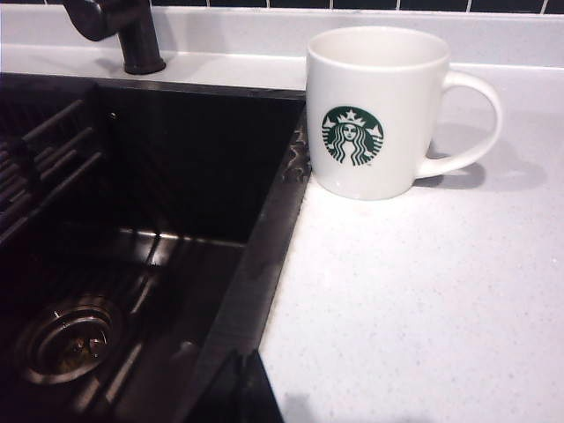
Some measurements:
Operator: What depth would a depth sensor at the camera report for pixel (x=294, y=378)? A rough figure will do. Tell me briefly.
Robot: 0.17 m.
Operator: Report the depth value at the mug at pixel (x=374, y=115). A rough figure will do. Tell me briefly.
Robot: About 0.23 m from the camera.
Operator: Can you tell how far the drain at pixel (x=66, y=338) is from the camera? A rough figure will do. Tell me briefly.
Robot: It's roughly 0.45 m from the lens.
Operator: Farther one, pixel (x=127, y=372) or pixel (x=488, y=64)? Tell me briefly.
Robot: Farther: pixel (x=488, y=64)
Operator: When you look at this picture and think about how far things are from the camera, which would you say is nearer, pixel (x=548, y=384) or pixel (x=310, y=133)? Tell me briefly.
Robot: Pixel (x=548, y=384) is the nearer one.
Operator: Camera distance of pixel (x=396, y=330)? A rough figure will do. Tell me briefly.
Robot: Around 0.19 m.
Operator: How far is pixel (x=190, y=44) from me, looking through this camera? A rough figure will do. Tell me briefly.
Robot: About 0.53 m from the camera.
